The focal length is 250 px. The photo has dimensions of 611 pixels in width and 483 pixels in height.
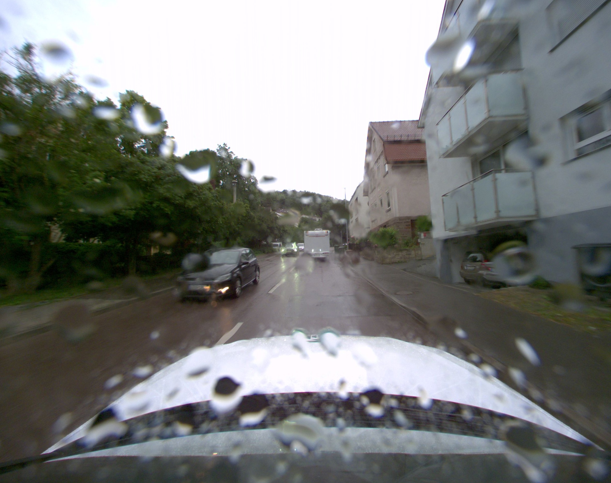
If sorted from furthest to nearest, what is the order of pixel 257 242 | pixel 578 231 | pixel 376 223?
pixel 257 242
pixel 376 223
pixel 578 231

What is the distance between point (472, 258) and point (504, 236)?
11.4ft

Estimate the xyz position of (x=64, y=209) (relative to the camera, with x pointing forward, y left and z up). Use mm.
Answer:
(8747, 8178, 1088)

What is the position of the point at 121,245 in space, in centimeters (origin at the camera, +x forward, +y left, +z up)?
(1636, 1173, -22)

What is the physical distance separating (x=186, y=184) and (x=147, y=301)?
17.0ft

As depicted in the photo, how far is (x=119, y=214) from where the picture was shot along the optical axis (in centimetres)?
874

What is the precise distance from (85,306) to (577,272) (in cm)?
1097

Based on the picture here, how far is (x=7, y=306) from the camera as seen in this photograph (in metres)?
6.33

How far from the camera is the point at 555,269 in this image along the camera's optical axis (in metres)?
6.00

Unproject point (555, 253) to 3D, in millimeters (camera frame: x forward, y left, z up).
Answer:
(5976, -6202, -303)

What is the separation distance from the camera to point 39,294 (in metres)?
8.39

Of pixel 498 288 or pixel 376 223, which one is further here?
pixel 376 223

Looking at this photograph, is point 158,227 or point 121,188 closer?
point 121,188

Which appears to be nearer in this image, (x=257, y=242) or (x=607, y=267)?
(x=607, y=267)

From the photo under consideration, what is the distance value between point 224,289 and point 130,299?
98.5 inches

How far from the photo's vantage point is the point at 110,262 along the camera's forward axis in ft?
39.2

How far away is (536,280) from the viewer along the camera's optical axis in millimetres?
6044

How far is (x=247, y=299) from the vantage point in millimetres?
7153

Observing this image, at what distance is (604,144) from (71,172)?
1422cm

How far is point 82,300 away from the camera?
7049 millimetres

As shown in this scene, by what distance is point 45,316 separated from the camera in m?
5.53

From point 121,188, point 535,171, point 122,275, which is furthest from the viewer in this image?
point 122,275

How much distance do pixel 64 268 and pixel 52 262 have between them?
325cm
